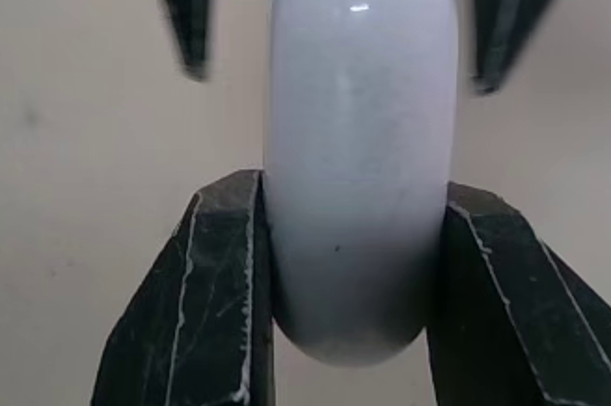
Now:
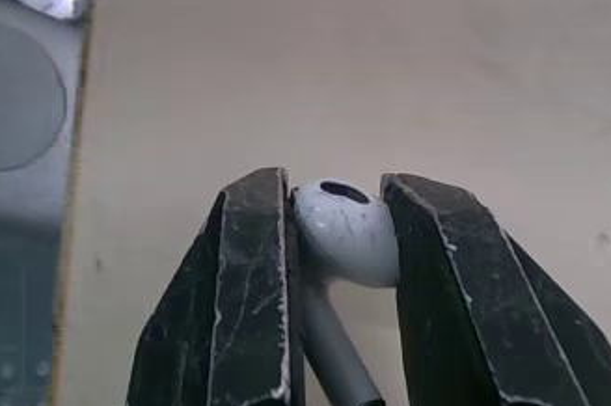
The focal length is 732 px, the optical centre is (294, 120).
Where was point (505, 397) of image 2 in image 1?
on the gripper
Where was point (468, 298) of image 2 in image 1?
on the gripper
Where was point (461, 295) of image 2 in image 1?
on the gripper
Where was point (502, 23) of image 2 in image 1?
out of view
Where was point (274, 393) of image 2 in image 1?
on the gripper
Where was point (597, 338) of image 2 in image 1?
on the gripper
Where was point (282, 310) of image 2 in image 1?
on the gripper
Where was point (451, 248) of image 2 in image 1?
on the gripper
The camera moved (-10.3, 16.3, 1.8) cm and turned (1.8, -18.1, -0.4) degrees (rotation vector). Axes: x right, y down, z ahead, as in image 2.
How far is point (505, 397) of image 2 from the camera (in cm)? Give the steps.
Match in image 1: it moves with the camera, so can't triangulate
Depth by eye: about 5.8 cm
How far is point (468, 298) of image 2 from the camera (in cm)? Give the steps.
Match in image 1: it moves with the camera, so can't triangulate
Depth by eye: about 6.7 cm
